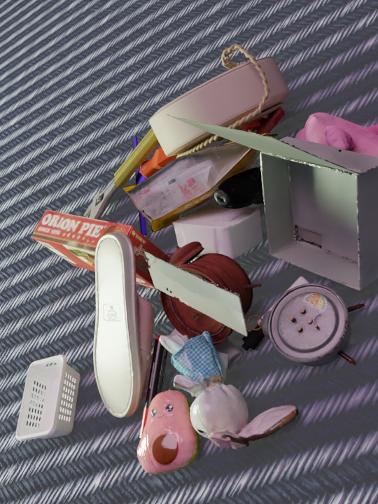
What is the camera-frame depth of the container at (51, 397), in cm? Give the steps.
Edge pixels: (57, 355), (43, 438)
Actual size across the view ≈ 13.4 cm
Size in the image = sqrt((57 - 43)^2 + (438 - 355)^2) = 84 px
Focal length ≈ 640 px
Distance = focal length * actual size / size in the image = 640 * 13.4 / 84 = 102.1 cm
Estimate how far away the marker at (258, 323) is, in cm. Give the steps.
Edge pixels: (301, 276), (243, 348)
Actual size across the view ≈ 12.6 cm
Size in the image = sqrt((301 - 243)^2 + (348 - 276)^2) = 92 px
Distance = focal length * actual size / size in the image = 640 * 12.6 / 92 = 87.7 cm
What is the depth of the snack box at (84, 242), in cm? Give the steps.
Edge pixels: (36, 224), (169, 261)
Actual size across the view ≈ 23.1 cm
Size in the image = sqrt((169 - 36)^2 + (261 - 224)^2) = 138 px
Distance = focal length * actual size / size in the image = 640 * 23.1 / 138 = 107.1 cm
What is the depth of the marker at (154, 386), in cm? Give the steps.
Edge pixels: (157, 335), (140, 438)
Actual size across the view ≈ 14.9 cm
Size in the image = sqrt((157 - 140)^2 + (438 - 335)^2) = 104 px
Distance = focal length * actual size / size in the image = 640 * 14.9 / 104 = 91.7 cm
